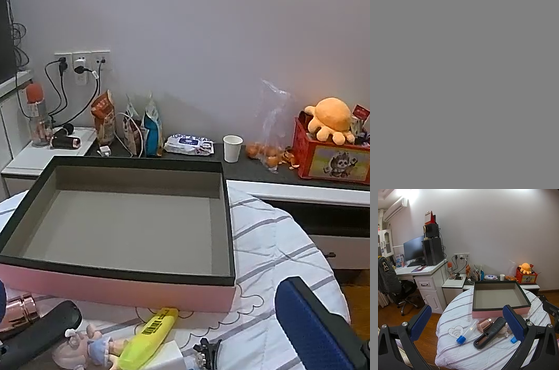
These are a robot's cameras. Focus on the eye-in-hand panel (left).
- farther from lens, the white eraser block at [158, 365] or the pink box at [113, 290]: The pink box
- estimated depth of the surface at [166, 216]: 47.1 cm
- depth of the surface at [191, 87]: 123.6 cm
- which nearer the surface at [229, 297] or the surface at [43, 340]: The surface at [43, 340]
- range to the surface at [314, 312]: 8.8 cm
